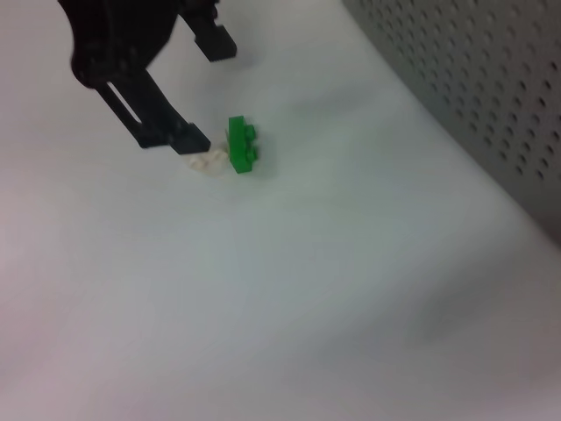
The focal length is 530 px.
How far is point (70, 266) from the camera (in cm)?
32.7
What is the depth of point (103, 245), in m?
0.328
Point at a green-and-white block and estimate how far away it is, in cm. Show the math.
Position in the image: (234, 151)
Edge pixels: (205, 173), (255, 132)
Size in pixels = sqrt((255 - 205)^2 + (173 - 132)^2) = 65 px
Actual size ≈ 4.1 cm
Distance = focal length * actual size / size in pixels = 530 * 4.1 / 65 = 33.4 cm
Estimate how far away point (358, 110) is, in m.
0.324
